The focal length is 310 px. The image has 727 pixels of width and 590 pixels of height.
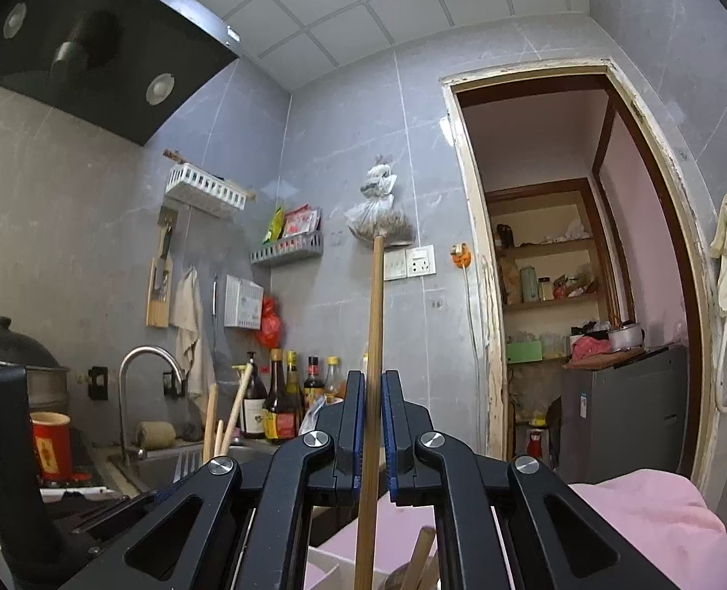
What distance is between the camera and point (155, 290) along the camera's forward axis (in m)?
0.703

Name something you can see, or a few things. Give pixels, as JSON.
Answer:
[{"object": "holder", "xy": [331, 573]}]

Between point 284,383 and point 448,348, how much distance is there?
18.26 inches

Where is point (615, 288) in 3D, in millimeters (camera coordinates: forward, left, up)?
(1491, -1631, 53)

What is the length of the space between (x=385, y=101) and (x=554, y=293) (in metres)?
1.614

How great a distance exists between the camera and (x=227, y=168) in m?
0.983

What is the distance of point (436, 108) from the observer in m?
0.944

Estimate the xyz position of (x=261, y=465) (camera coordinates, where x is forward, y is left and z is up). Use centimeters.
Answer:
(7.4, 2.9, -4.8)

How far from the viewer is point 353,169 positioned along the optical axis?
1.056 m

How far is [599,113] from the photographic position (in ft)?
3.687

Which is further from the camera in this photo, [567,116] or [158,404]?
[567,116]

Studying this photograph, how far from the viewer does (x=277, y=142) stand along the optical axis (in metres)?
1.256

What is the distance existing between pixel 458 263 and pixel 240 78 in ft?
3.994

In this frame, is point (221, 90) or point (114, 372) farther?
point (221, 90)

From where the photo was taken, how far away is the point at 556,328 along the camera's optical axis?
1770mm

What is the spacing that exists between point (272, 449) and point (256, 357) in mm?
292

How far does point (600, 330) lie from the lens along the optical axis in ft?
4.857

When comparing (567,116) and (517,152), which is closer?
(567,116)
